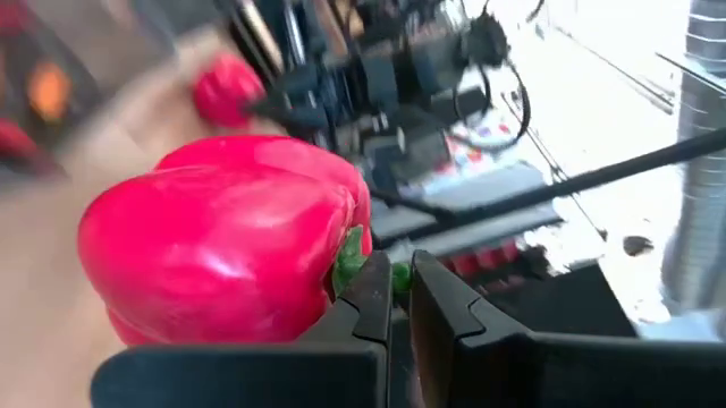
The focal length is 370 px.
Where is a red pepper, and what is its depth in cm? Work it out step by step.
Location: (210, 237)
Edges: (78, 242), (344, 237)
Size in pixels = sqrt((344 - 78)^2 + (242 - 237)^2) = 266 px
Physical size: about 7.2 cm
Distance = focal length * physical size / size in pixels = 370 * 7.2 / 266 = 10.0 cm
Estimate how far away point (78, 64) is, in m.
0.307
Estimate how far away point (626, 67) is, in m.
3.464
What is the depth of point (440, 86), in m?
0.377
